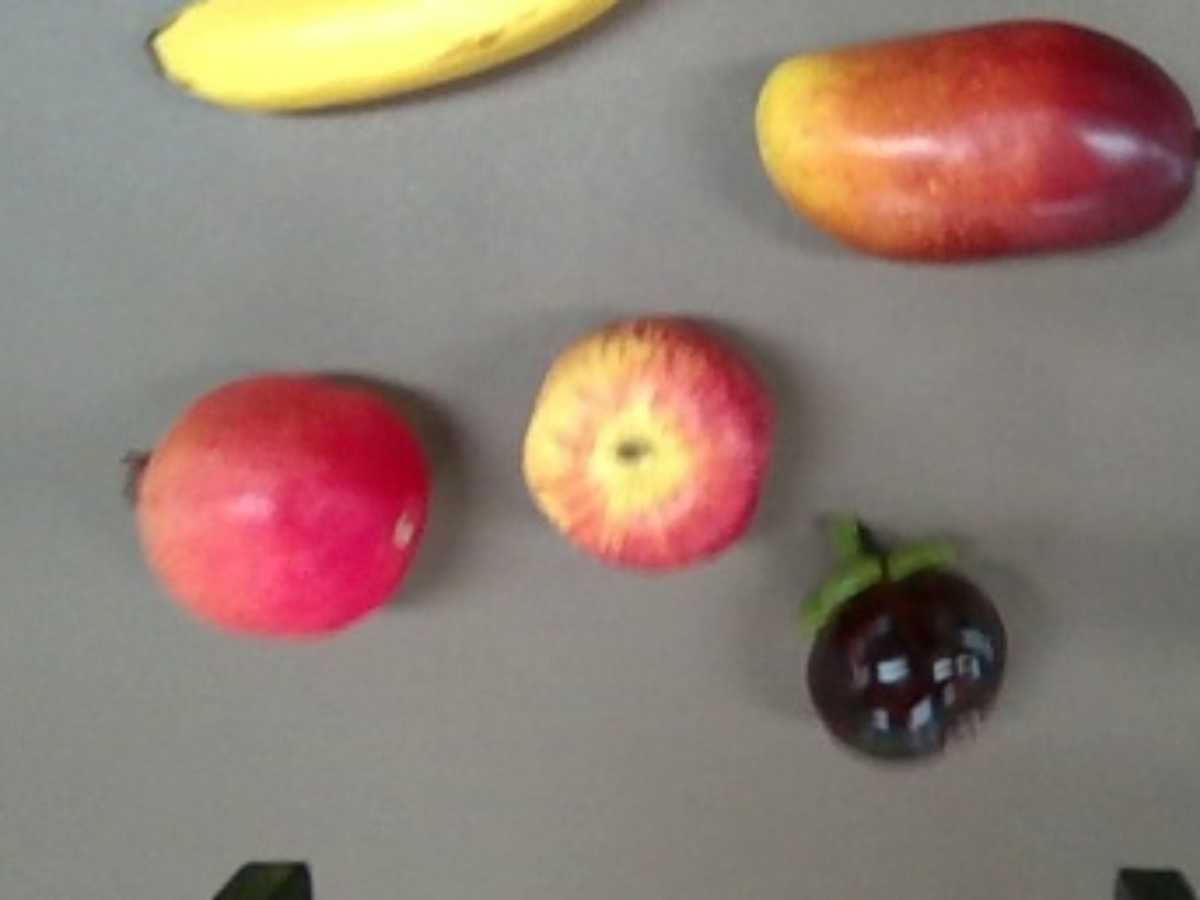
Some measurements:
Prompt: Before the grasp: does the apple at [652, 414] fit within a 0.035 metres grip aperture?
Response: No.

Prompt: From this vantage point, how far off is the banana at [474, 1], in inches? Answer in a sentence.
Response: Along the camera's viewing axis, the banana at [474, 1] is 14.6 inches out.

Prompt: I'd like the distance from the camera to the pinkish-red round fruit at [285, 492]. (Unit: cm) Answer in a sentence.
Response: The pinkish-red round fruit at [285, 492] lies at roughly 36.7 centimetres from the camera.

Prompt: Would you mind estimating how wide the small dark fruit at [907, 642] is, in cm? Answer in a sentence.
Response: The width across the small dark fruit at [907, 642] works out to 6.0 centimetres.

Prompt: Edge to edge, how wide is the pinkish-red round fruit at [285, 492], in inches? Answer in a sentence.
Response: From the image, the width of the pinkish-red round fruit at [285, 492] is estimated at 3.1 inches.

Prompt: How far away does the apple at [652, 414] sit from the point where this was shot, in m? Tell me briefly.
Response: The depth of the apple at [652, 414] is 0.364 metres.

